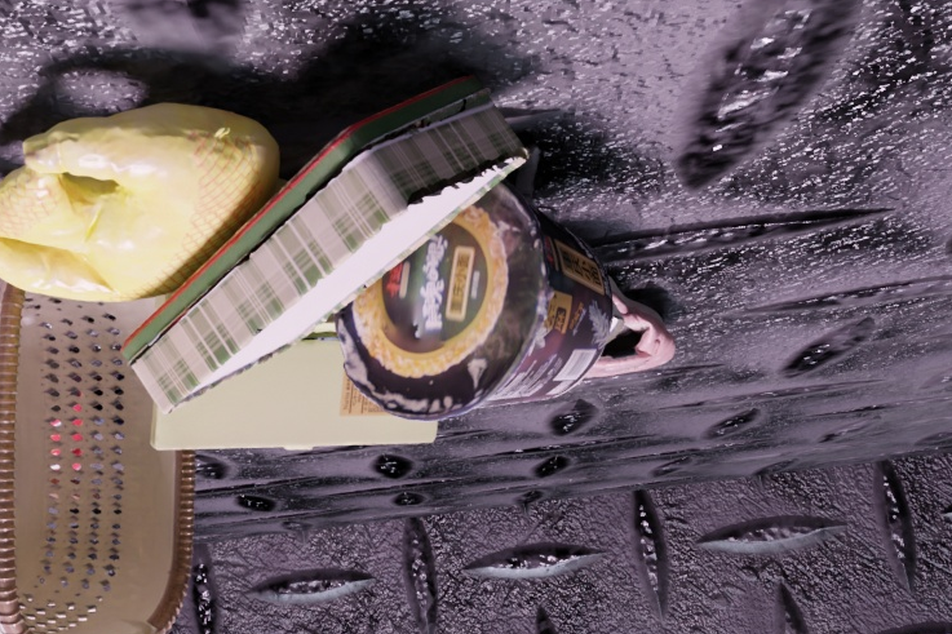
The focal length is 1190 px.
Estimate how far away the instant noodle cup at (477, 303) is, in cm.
65.2
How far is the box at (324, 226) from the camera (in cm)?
56.7
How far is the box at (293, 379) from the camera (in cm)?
70.6
